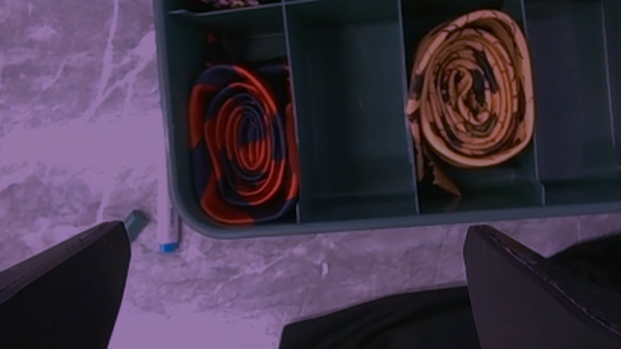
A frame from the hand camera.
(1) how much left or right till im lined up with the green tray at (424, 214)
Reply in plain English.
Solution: 2.3 inches to the right, approximately.
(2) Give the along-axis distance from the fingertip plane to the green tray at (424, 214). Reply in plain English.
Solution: Around 3.3 inches to go.
